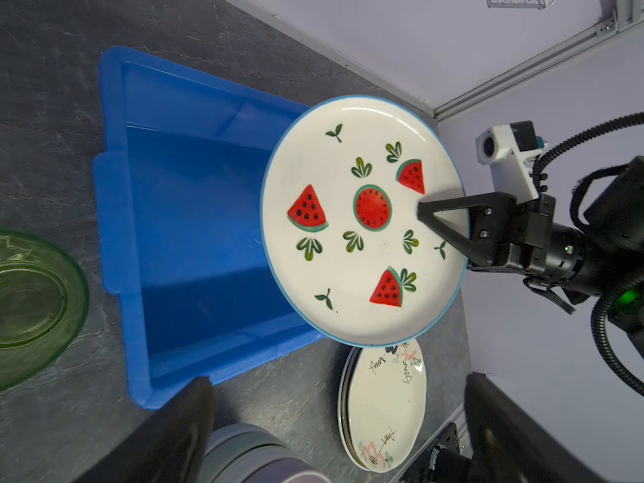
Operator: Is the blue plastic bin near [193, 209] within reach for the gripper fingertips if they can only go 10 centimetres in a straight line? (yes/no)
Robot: no
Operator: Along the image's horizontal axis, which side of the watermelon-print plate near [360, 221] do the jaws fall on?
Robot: left
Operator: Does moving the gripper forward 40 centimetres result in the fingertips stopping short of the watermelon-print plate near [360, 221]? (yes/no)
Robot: no
